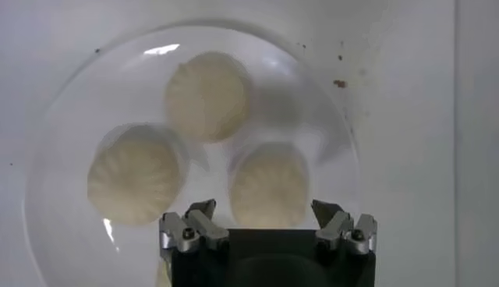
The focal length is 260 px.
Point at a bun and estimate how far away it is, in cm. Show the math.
Location: (269, 185)
Endpoints: (230, 191), (306, 191)
Size in pixels = 306 - 230 = 76 px
True size ≈ 7.9 cm
Depth = focal length × true size / size in pixels = 260 × 7.9 / 76 = 27.0 cm
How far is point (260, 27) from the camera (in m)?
0.271
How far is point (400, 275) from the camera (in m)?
0.292
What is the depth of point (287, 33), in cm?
27.5
